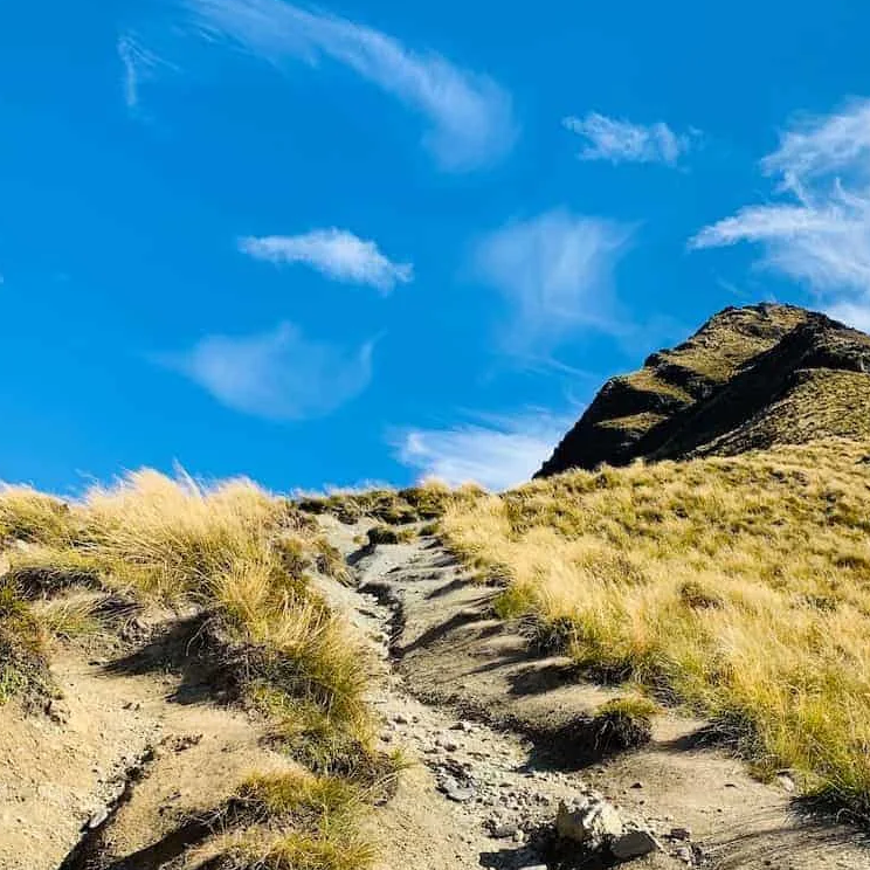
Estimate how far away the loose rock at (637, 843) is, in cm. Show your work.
Endpoints: (609, 853), (656, 837)
Actual span ≈ 33.3 cm
Span in pixels = √((656 − 609)² + (853 − 837)²) = 50 px
Focal length ≈ 820 px
Distance from the camera = focal length × actual span ÷ span in pixels = 820 × 33.3 ÷ 50 = 546.1 cm
